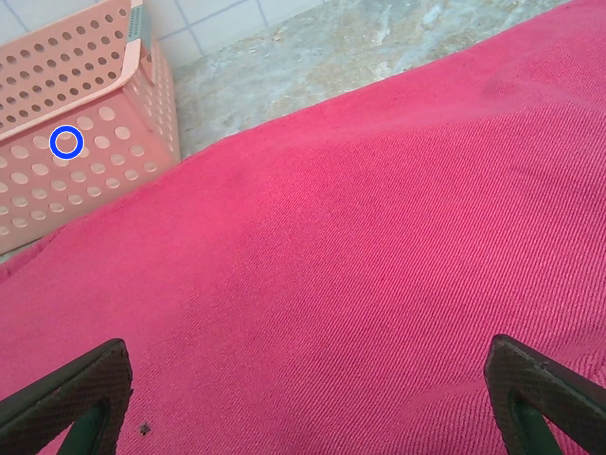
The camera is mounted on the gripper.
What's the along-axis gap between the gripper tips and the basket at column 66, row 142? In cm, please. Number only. 16.3
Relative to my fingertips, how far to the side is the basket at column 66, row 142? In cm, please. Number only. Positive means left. 15.3
